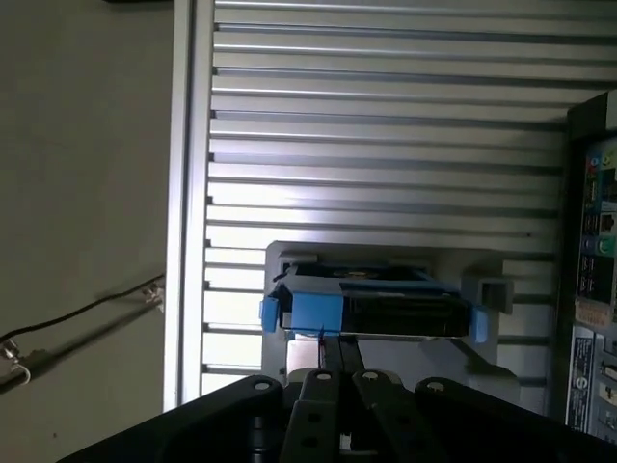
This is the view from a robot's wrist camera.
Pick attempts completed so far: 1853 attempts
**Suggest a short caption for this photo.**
Robot gripper over a device in a grey holder

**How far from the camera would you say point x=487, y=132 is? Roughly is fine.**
34 centimeters

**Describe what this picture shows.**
A black gripper reaches toward a dark device with blue parts in a grey holder on a ridged metal surface, with a panel of computer ports at the right edge.

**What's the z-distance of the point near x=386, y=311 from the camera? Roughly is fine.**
20 centimeters

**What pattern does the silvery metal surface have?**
Parallel horizontal ridges and grooves

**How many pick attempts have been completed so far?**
So far, 1853 attempts have been completed.

